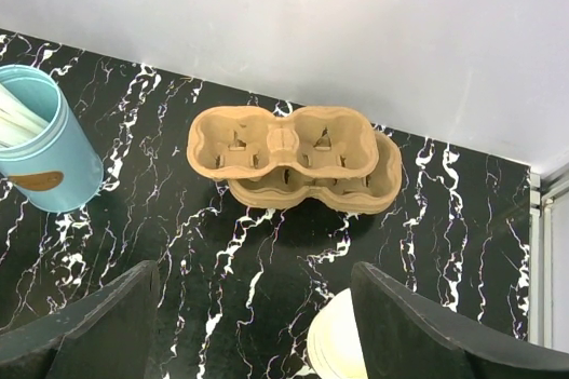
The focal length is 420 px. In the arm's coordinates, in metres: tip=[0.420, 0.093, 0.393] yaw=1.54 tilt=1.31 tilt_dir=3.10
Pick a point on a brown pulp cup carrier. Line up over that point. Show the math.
Brown pulp cup carrier: at (236, 141)
Where the gripper would land: (239, 371)
Gap right in the image: about -0.008 m
Gap up in the image: about 0.262 m
Image right, in the arm's axes = (cos(yaw), sin(yaw)) = (cos(1.54), sin(1.54)) = (0.031, 1.000)
Image up, in the arm's axes = (-sin(yaw), cos(yaw)) = (-1.000, 0.031)
Move = gap right * image right + gap up * image up = -0.008 * (0.031, 1.000) + 0.262 * (-1.000, 0.031) = (-0.262, 0.000) m
Goal = tip + move = (0.420, 0.093) + (-0.262, 0.000) = (0.158, 0.093) m
Distance to move = sqrt((-0.262)^2 + 0.000^2) = 0.262 m
Lined up to begin with (within 0.02 m)? 0.262 >= 0.02, so no
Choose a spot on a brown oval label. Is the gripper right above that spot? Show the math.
Brown oval label: at (40, 181)
Where the gripper would land: (239, 371)
Gap right in the image: about -0.227 m
Gap up in the image: about 0.190 m
Image right, in the arm's axes = (cos(yaw), sin(yaw)) = (cos(1.54), sin(1.54)) = (0.031, 1.000)
Image up, in the arm's axes = (-sin(yaw), cos(yaw)) = (-1.000, 0.031)
Move = gap right * image right + gap up * image up = -0.227 * (0.031, 1.000) + 0.190 * (-1.000, 0.031) = (-0.197, -0.221) m
Goal = tip + move = (0.420, 0.093) + (-0.197, -0.221) = (0.223, -0.128) m
Distance to move = sqrt((-0.197)^2 + (-0.221)^2) = 0.296 m
Lined up (within 0.02 m)? 0.296 >= 0.02, so no
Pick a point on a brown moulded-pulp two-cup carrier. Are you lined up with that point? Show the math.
Brown moulded-pulp two-cup carrier: at (325, 154)
Where the gripper would land: (239, 371)
Gap right in the image: about 0.101 m
Gap up in the image: about 0.245 m
Image right, in the arm's axes = (cos(yaw), sin(yaw)) = (cos(1.54), sin(1.54)) = (0.031, 1.000)
Image up, in the arm's axes = (-sin(yaw), cos(yaw)) = (-1.000, 0.031)
Move = gap right * image right + gap up * image up = 0.101 * (0.031, 1.000) + 0.245 * (-1.000, 0.031) = (-0.242, 0.109) m
Goal = tip + move = (0.420, 0.093) + (-0.242, 0.109) = (0.178, 0.202) m
Distance to move = sqrt((-0.242)^2 + 0.109^2) = 0.265 m
Lined up (within 0.02 m)? 0.265 >= 0.02, so no
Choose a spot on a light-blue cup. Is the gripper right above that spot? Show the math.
Light-blue cup: at (56, 168)
Where the gripper would land: (239, 371)
Gap right in the image: about -0.207 m
Gap up in the image: about 0.202 m
Image right, in the arm's axes = (cos(yaw), sin(yaw)) = (cos(1.54), sin(1.54)) = (0.031, 1.000)
Image up, in the arm's axes = (-sin(yaw), cos(yaw)) = (-1.000, 0.031)
Move = gap right * image right + gap up * image up = -0.207 * (0.031, 1.000) + 0.202 * (-1.000, 0.031) = (-0.208, -0.201) m
Goal = tip + move = (0.420, 0.093) + (-0.208, -0.201) = (0.212, -0.108) m
Distance to move = sqrt((-0.208)^2 + (-0.201)^2) = 0.289 m
Lined up (within 0.02 m)? 0.289 >= 0.02, so no
